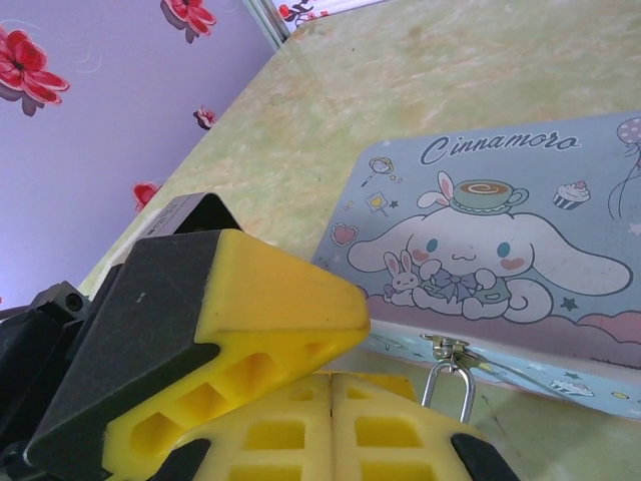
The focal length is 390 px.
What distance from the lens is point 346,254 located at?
0.23 meters

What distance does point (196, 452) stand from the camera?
0.06 meters

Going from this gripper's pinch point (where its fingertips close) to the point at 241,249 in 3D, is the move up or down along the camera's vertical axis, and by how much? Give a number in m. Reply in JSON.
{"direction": "up", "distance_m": 0.035}

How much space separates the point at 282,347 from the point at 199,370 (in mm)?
16

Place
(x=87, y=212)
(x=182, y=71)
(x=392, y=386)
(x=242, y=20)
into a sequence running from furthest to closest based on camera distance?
(x=242, y=20), (x=182, y=71), (x=87, y=212), (x=392, y=386)

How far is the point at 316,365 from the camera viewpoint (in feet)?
0.28

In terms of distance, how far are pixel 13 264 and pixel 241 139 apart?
0.37m

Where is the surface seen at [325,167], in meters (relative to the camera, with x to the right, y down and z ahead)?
(0.002, -0.078, 0.417)

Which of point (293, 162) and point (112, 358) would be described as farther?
point (293, 162)

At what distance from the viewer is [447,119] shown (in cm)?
36.5

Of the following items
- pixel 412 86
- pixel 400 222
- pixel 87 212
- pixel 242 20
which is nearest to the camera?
pixel 400 222

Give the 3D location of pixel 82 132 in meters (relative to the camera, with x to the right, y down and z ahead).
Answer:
(-0.360, -0.162, 0.577)

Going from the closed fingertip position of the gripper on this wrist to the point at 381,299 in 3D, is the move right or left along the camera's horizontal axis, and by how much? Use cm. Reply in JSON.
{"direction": "right", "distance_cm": 2.8}

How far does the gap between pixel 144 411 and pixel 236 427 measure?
1.9 cm

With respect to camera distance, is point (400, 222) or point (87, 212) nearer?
point (400, 222)

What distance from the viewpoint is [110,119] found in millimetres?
601

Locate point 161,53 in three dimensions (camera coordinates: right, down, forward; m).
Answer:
(-0.265, -0.308, 0.635)

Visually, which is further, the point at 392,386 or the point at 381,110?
the point at 381,110

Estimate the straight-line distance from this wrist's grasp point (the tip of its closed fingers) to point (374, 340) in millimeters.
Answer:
144

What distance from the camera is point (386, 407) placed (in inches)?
2.89

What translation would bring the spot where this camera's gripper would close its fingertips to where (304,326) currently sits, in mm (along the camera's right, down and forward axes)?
(-5, -19, -13)

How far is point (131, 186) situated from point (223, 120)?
0.617ft

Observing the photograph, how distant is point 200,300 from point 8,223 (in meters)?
0.61

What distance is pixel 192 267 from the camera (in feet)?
0.29

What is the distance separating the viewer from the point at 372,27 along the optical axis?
1.837 feet

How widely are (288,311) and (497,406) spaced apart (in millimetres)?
182

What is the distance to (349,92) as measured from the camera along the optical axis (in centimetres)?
48.4
